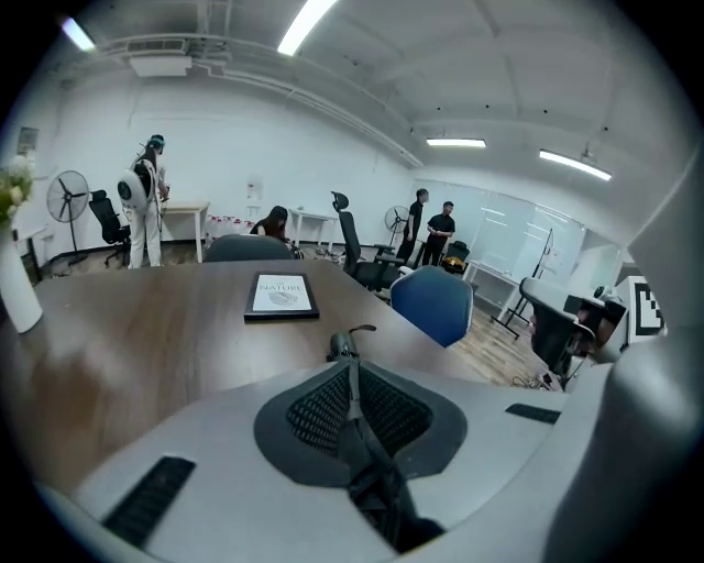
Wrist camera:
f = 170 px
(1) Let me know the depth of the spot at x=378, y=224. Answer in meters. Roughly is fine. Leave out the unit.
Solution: 4.3
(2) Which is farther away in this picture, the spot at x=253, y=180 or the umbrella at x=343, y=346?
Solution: spot at x=253, y=180
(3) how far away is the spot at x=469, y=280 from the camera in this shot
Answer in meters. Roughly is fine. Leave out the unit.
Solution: 3.2
